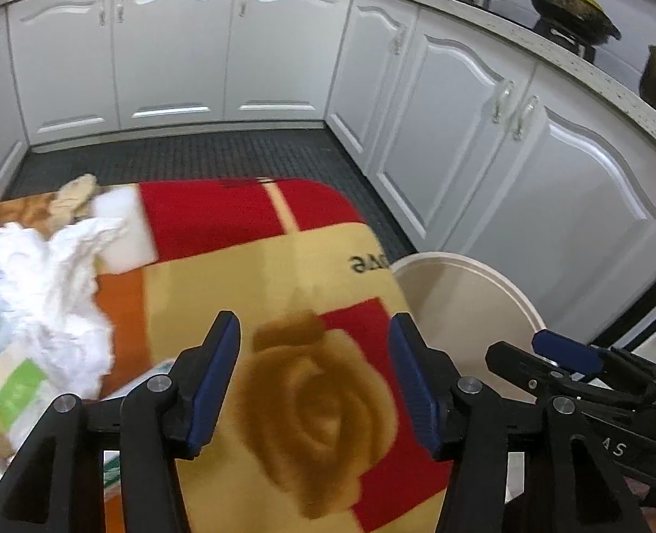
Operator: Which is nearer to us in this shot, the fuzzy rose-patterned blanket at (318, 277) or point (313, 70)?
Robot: the fuzzy rose-patterned blanket at (318, 277)
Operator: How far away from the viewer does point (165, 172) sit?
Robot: around 108.3 cm
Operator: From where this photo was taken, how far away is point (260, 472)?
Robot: around 16.7 cm
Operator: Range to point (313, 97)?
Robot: around 134.1 cm
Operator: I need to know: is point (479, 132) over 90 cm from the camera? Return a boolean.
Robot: false
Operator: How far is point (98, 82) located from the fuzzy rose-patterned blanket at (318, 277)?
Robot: around 128.2 cm
